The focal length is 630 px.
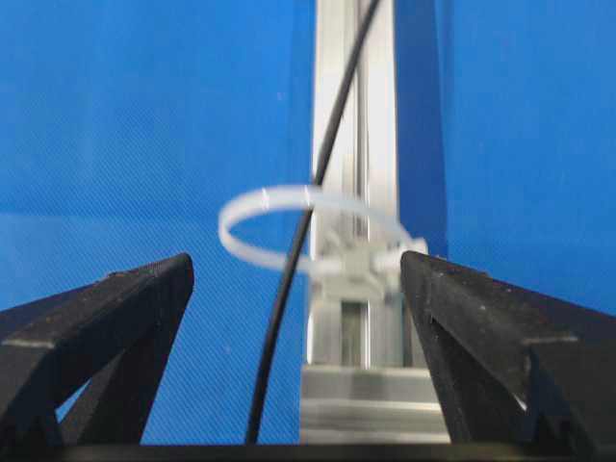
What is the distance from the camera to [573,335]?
8.8cm

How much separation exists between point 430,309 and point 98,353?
0.07m

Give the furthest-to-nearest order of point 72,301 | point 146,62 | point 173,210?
point 146,62, point 173,210, point 72,301

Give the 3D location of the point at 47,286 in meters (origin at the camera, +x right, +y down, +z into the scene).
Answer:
(-0.090, 0.016, 0.219)

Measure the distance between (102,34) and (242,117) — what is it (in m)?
0.07

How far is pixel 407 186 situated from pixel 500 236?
3.8 centimetres

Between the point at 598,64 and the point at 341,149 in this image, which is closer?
the point at 341,149

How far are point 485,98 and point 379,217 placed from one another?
11.6cm

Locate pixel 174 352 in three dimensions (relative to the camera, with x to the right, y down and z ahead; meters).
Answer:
(-0.044, 0.038, 0.210)

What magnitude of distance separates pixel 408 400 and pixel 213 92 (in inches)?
5.65

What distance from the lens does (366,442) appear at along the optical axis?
17.7 centimetres

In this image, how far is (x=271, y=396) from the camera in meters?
0.21

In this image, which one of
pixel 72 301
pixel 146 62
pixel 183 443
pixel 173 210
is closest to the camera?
pixel 72 301

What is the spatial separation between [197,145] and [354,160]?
0.07 meters

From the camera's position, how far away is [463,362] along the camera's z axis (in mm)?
128

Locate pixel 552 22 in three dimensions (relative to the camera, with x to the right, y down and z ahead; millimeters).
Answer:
(106, -92, 265)

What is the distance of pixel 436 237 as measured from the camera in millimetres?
227

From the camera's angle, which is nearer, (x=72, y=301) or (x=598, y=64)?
(x=72, y=301)

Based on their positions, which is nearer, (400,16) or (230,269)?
(230,269)

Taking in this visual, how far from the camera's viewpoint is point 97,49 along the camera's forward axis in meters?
0.26

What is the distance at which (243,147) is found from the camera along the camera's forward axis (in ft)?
0.79

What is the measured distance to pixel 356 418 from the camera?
18.1 centimetres

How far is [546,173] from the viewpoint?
238 mm
